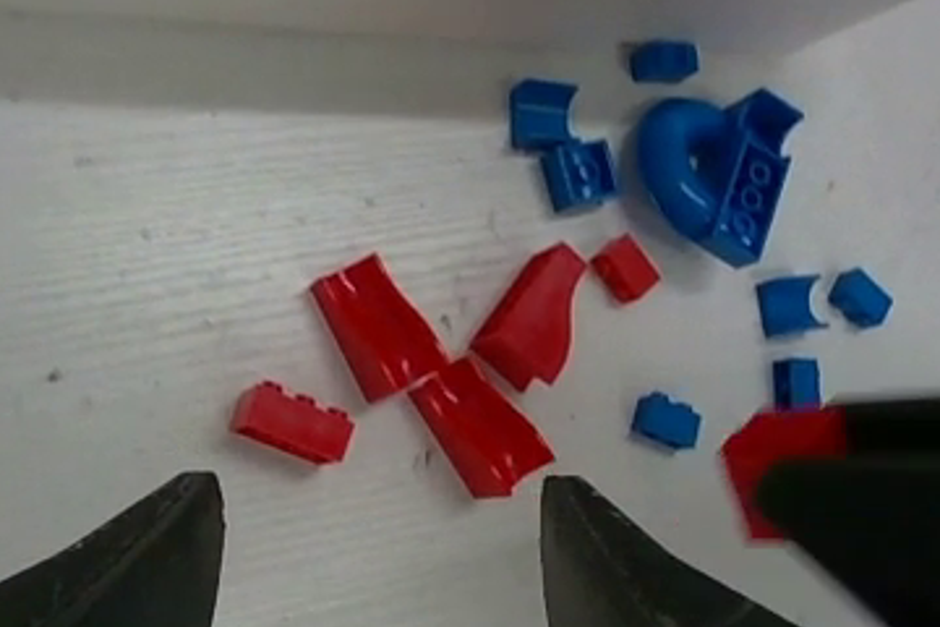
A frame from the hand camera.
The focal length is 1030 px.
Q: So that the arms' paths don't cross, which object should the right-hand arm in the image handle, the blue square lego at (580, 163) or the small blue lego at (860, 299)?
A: the small blue lego
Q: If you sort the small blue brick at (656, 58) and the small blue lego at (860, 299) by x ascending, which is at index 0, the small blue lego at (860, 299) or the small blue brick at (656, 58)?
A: the small blue brick
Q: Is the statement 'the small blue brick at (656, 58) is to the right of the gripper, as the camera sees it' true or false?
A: true
